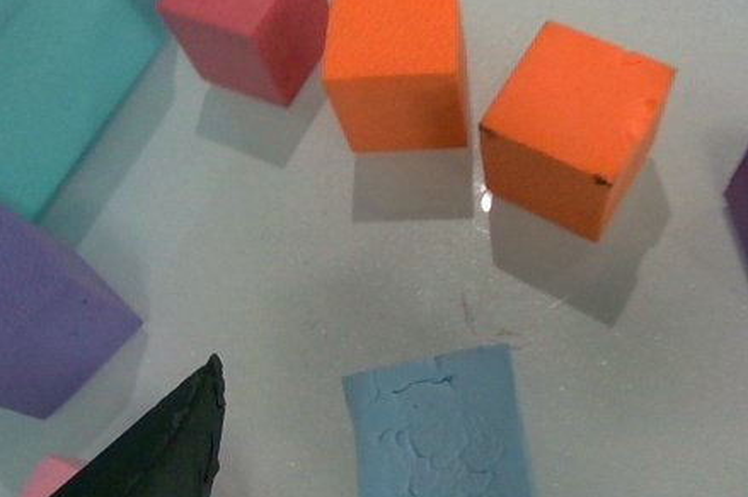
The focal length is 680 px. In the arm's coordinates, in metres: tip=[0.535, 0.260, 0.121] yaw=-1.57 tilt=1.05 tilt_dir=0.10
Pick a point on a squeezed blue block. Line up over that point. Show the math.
Squeezed blue block: at (440, 438)
Where the gripper would land: (507, 496)
Offset right in the image ≈ -0.022 m
Offset up in the image ≈ 0.019 m
Image right, in the arm's axes = (cos(yaw), sin(yaw)) = (cos(-1.57), sin(-1.57)) = (0.001, -1.000)
Image up, in the arm's axes = (-sin(yaw), cos(yaw)) = (1.000, 0.001)
Move = offset right * image right + offset up * image up = -0.022 * (0.001, -1.000) + 0.019 * (1.000, 0.001) = (0.019, 0.022) m
Goal = tip + move = (0.535, 0.260) + (0.019, 0.022) = (0.554, 0.282) m
Distance to move = sqrt(0.019^2 + 0.022^2) = 0.029 m
Already lined up (within 0.02 m)? 0.029 >= 0.02, so no
